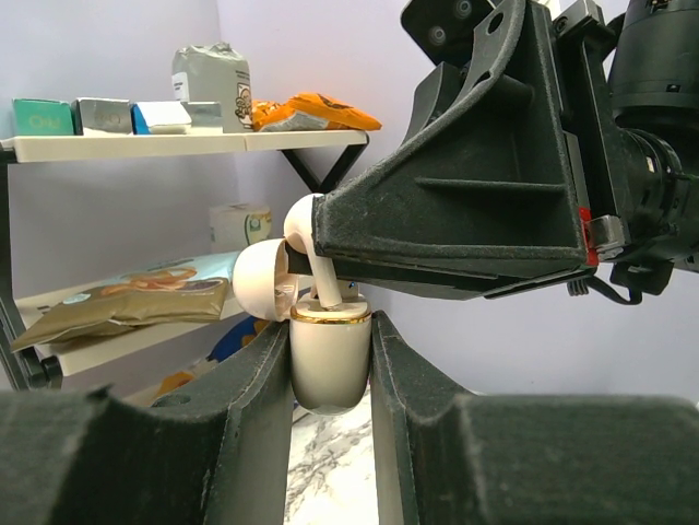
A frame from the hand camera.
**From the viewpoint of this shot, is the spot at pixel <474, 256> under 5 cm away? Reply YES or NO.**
NO

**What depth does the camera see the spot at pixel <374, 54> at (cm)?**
Roughly 72.2 cm

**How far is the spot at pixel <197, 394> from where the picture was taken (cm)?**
Roughly 7.4 cm

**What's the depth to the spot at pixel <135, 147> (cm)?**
Roughly 42.7 cm

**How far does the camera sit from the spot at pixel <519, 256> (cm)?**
Roughly 12.0 cm

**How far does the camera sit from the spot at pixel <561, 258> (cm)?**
Roughly 12.3 cm

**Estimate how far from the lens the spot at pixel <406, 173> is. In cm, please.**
Roughly 12.1 cm

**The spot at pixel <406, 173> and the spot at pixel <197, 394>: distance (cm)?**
Roughly 8.0 cm

